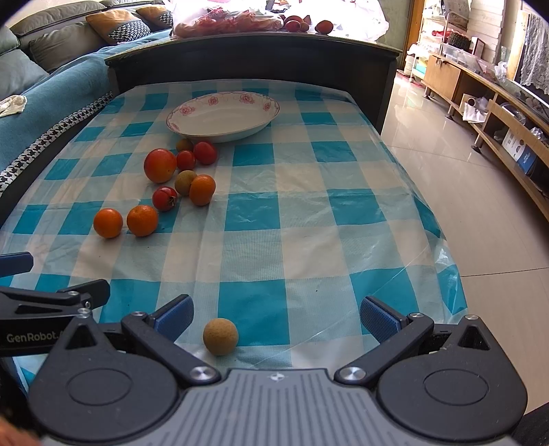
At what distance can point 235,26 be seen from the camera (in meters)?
0.380

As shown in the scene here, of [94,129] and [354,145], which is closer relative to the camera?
[354,145]

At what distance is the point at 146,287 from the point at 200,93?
0.450 meters

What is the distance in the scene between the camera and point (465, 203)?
0.725 m

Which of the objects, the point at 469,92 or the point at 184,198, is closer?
the point at 184,198

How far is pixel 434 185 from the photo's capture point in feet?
2.552

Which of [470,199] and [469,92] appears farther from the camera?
[469,92]

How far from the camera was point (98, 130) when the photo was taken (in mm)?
388

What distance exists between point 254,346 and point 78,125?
1.808 feet

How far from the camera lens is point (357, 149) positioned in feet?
1.132

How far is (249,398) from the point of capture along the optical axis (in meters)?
0.049

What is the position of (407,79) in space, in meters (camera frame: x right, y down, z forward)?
(1.263, -1.546, 1.885)

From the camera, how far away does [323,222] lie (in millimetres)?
256

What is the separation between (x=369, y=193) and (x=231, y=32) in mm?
430

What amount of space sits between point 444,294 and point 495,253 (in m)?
0.651

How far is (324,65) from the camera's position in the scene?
433 millimetres

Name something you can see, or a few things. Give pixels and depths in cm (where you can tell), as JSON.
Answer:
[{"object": "tan longan", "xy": [184, 182], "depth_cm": 26.9}, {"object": "blue-white checked plastic cloth", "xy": [309, 213], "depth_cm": 26.4}, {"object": "white plate", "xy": [264, 118]}]

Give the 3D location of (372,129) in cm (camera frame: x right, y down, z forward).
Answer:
(16.3, -18.5, 38.5)
